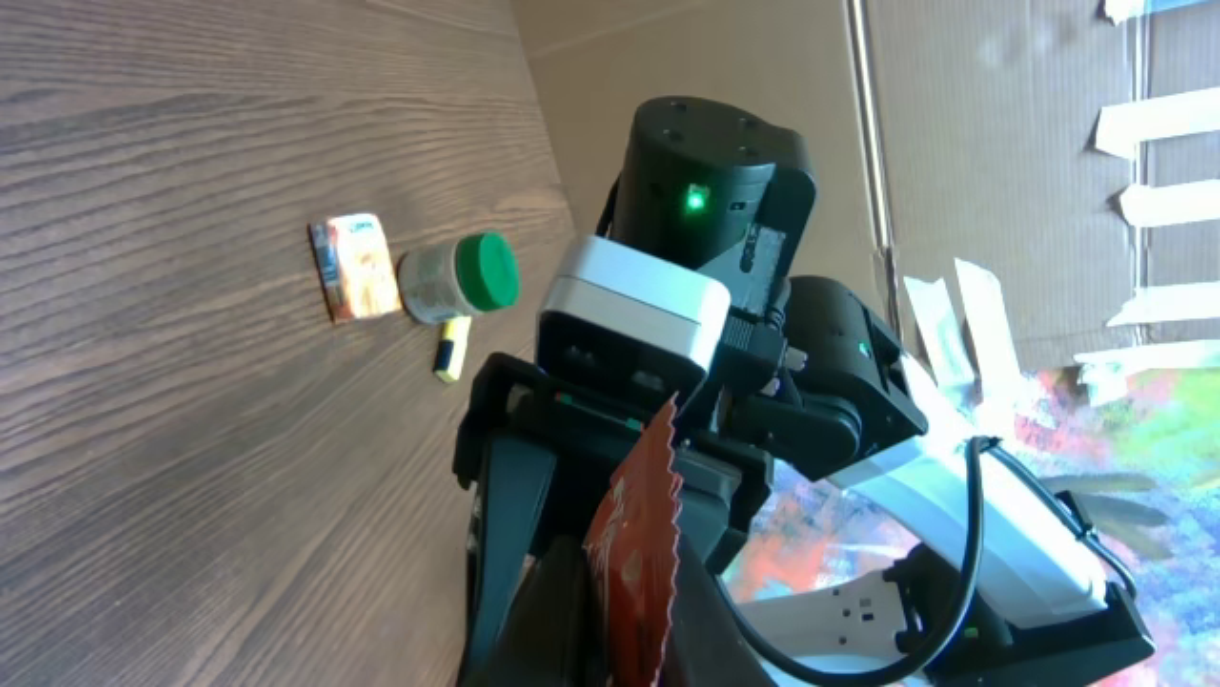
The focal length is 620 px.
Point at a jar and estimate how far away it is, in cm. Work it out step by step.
Position in the image: (460, 279)
Endpoints: (449, 243), (467, 315)
Apparent span = √((467 - 449)² + (315 - 243)²) = 74 px
Real span ≈ 6.1 cm
Distance from the camera = focal length × real span / apparent span = 620 × 6.1 / 74 = 51.1 cm
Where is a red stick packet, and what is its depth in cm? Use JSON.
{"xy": [633, 531], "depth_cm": 7.8}
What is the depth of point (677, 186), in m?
0.210
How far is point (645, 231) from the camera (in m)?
0.223
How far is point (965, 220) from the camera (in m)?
0.820
